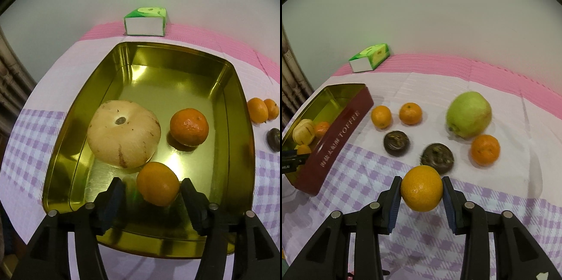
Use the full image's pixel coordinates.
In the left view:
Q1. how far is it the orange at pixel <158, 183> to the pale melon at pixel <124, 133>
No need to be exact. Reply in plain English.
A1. Approximately 47 mm.

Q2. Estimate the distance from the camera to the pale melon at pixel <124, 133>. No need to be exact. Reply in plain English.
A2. It's 97 mm away.

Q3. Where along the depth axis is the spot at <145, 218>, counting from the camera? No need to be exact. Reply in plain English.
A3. Somewhere near 115 mm.

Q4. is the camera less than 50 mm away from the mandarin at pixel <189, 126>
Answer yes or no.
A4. No.

